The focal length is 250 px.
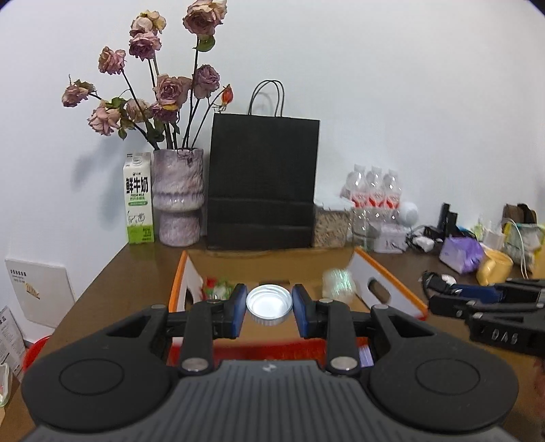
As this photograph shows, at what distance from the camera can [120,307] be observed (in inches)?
14.20

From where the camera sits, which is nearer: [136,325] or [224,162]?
[136,325]

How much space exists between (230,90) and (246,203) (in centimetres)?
26.9

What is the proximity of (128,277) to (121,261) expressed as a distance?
8.5 cm

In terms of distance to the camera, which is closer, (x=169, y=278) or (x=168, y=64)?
(x=169, y=278)

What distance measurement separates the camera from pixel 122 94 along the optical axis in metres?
0.57

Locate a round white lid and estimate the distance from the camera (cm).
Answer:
(269, 304), 13.3 cm

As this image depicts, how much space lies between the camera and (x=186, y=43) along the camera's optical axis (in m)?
0.55

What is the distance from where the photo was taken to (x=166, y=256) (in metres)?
0.56

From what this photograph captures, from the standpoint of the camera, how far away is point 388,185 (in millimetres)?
726

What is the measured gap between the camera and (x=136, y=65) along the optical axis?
55.1 centimetres

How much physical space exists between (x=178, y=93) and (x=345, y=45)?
0.53 m

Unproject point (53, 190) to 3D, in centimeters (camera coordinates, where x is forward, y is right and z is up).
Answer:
(62.3, -73.9, 12.6)

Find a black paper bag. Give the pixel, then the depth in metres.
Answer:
(262, 183), 0.600 metres

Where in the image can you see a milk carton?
[138,200]

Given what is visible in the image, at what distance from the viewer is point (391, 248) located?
666 mm

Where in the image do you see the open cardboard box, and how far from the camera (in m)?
(392, 282), 0.372 m

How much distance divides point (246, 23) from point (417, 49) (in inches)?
22.80

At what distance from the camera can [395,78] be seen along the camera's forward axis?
25.22 inches

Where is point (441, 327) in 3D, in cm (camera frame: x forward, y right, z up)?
(34.5, 29.9, -17.5)

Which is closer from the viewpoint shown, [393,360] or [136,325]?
[393,360]
